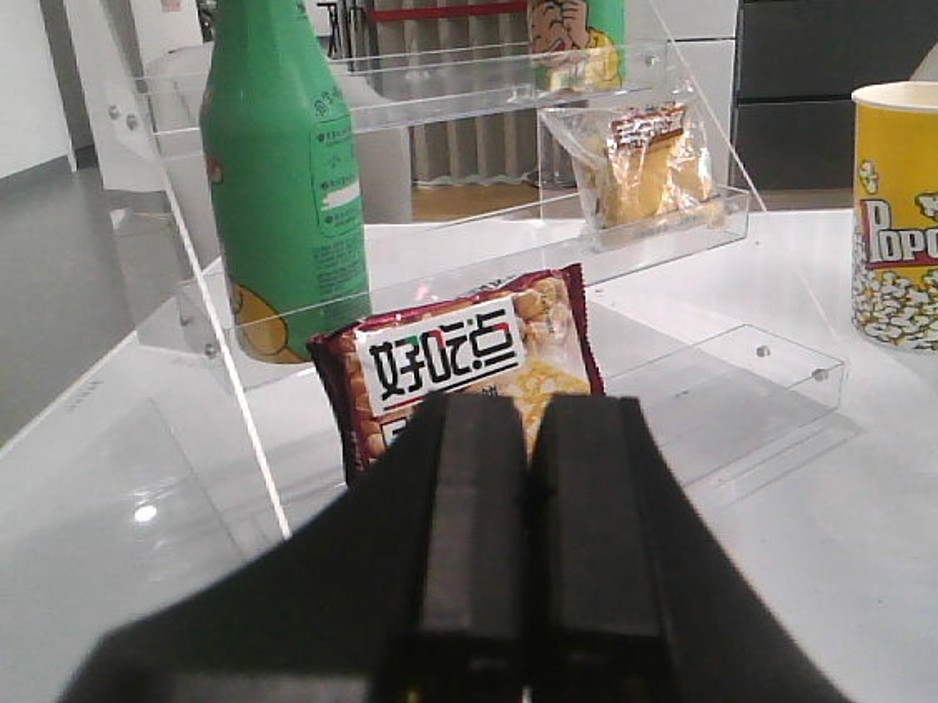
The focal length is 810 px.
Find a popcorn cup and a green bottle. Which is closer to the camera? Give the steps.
Popcorn cup: pixel (925, 246), depth ~ 55.6 cm
Green bottle: pixel (275, 117), depth ~ 34.8 cm
Depths: 34.8 < 55.6
Answer: green bottle
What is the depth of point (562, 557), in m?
0.079
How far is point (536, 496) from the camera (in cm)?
9.9
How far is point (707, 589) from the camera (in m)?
0.077
